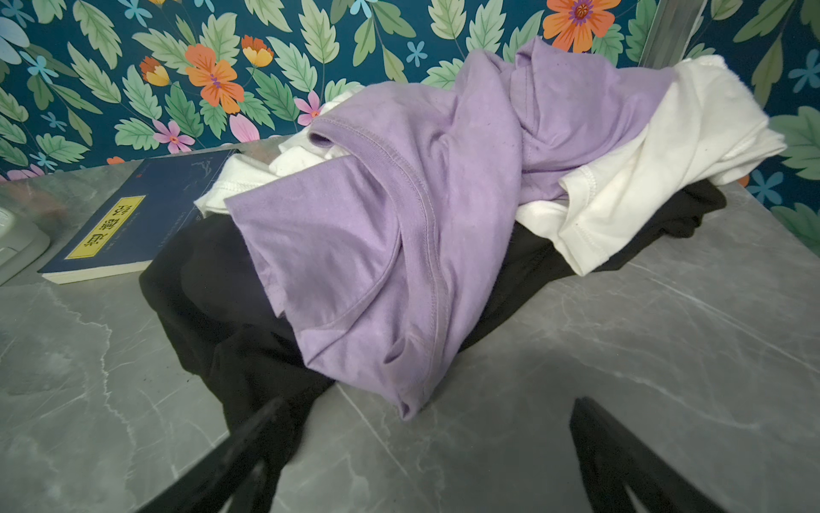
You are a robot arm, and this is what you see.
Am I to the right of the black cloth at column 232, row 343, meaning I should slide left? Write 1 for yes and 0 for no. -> 1
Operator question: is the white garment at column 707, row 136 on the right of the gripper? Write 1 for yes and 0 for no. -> 1
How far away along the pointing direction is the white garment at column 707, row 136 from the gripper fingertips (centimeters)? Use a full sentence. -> Moving straight along its axis, the tool tip reaches the level of the white garment at column 707, row 136 after 13.8 cm.
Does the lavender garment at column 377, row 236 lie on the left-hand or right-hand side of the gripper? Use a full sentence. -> To grasp the lavender garment at column 377, row 236, the jaws have to slide left.
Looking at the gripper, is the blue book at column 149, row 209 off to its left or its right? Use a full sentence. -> Relative to my fingers, the blue book at column 149, row 209 is on my left.
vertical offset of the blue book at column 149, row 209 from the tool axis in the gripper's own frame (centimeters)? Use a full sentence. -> The TCP, moving up or down in the tool frame to center on the blue book at column 149, row 209, needs to go 2.4 cm down.
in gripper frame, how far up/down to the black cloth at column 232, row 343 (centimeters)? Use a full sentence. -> The up/down move of the end effector in its own frame that lines it up with the black cloth at column 232, row 343 is 3.0 cm down.
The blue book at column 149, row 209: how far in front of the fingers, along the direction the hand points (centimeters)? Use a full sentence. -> Depth-wise, along the approach, the blue book at column 149, row 209 lies in front of the fingers by 25.5 cm.
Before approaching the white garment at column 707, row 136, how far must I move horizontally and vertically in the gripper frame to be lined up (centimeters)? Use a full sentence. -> To center the white garment at column 707, row 136 on the tool axis, the gripper moves 18.7 cm to the right and 6.4 cm up.
